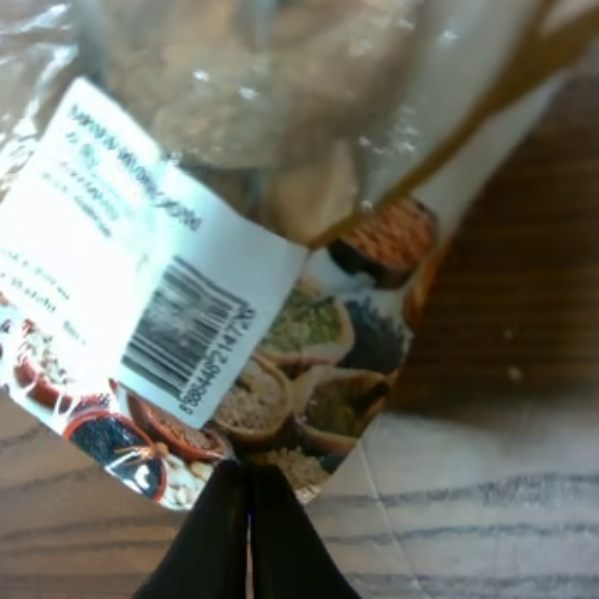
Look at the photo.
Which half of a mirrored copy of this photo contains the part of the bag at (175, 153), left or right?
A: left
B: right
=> B
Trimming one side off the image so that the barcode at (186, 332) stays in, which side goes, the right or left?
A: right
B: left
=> A
